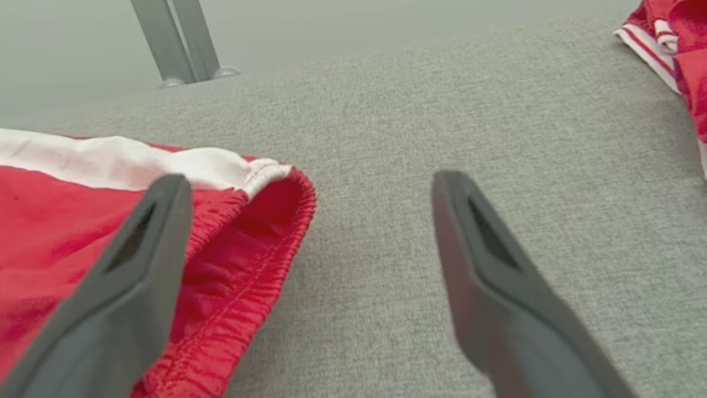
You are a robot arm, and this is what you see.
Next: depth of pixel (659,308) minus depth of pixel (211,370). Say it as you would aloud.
Four centimetres
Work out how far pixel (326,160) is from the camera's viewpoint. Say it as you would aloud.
Thirty-one centimetres
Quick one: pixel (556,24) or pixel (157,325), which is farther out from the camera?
Pixel (556,24)
